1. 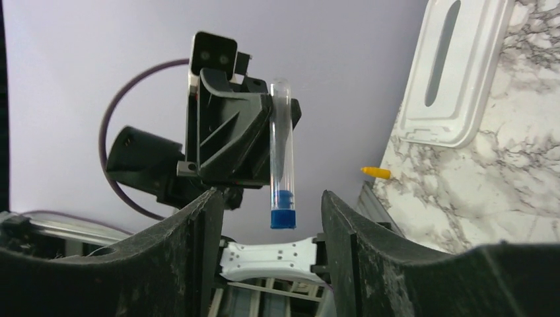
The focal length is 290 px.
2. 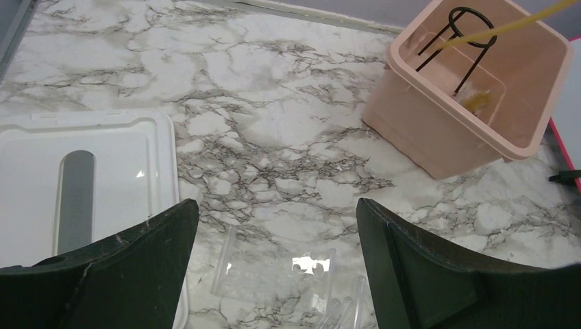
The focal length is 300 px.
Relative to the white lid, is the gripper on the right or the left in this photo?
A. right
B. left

A. right

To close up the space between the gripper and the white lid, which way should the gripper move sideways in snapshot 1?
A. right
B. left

A. right

